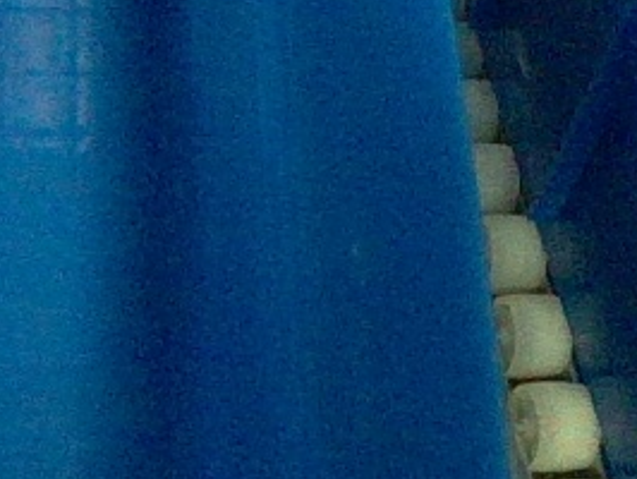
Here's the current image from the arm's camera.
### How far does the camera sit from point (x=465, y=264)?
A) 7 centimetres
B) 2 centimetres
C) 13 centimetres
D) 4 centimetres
A)

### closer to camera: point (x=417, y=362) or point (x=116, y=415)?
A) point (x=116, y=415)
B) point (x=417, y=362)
B)

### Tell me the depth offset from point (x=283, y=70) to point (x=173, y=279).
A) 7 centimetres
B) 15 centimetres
B)

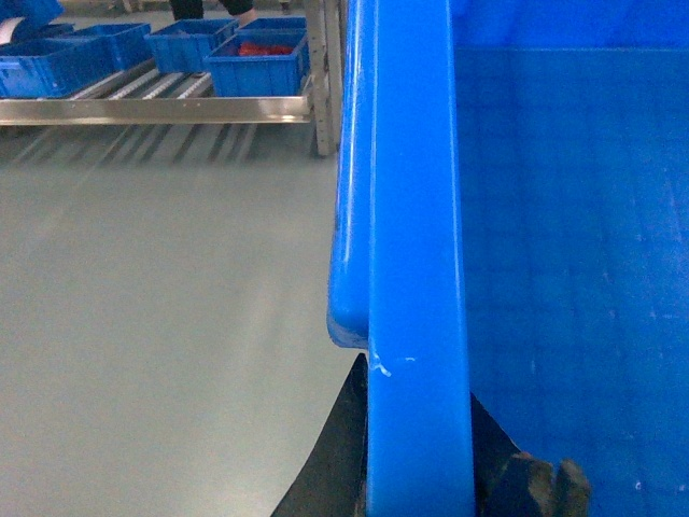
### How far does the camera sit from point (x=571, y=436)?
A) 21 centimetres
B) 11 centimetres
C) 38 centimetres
A)

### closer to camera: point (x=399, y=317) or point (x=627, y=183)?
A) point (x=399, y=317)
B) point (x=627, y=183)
A)

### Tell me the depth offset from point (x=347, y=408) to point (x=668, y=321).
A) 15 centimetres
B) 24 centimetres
A)

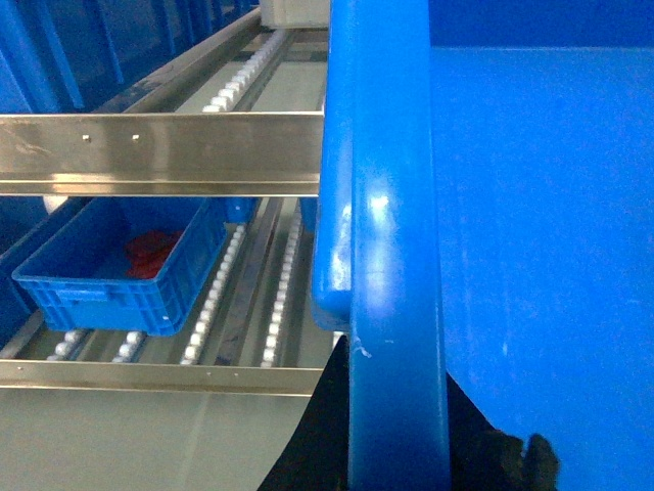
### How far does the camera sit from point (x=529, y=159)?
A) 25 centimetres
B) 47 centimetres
A)

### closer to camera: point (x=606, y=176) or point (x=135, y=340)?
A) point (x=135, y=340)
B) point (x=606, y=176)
B)

